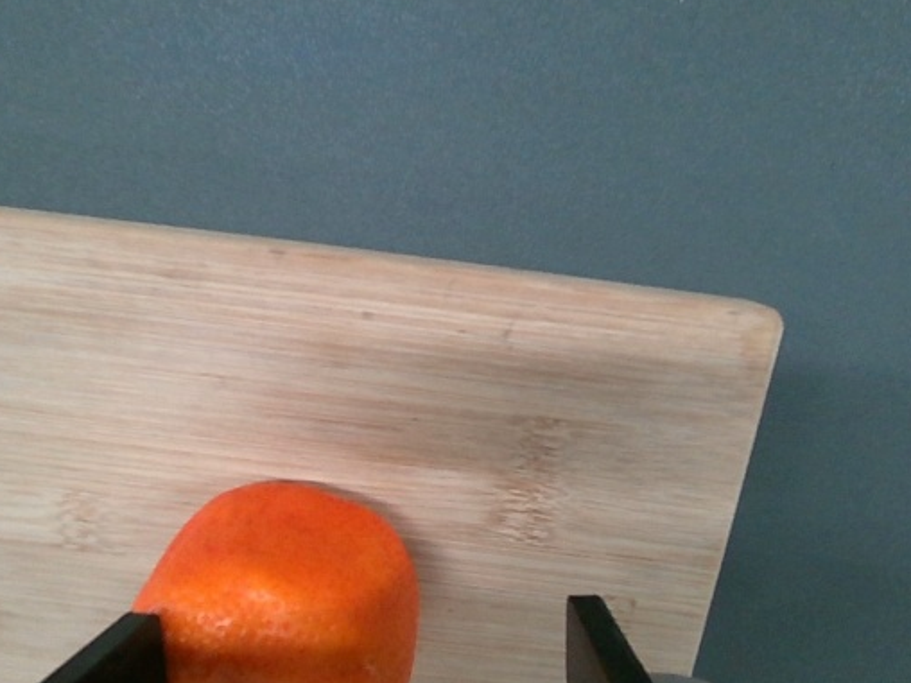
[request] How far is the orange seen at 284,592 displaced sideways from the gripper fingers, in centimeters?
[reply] left by 1.7 cm
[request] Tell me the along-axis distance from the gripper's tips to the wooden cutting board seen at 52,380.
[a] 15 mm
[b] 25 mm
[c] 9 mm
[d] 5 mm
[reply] b
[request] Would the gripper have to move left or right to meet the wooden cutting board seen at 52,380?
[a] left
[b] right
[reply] a
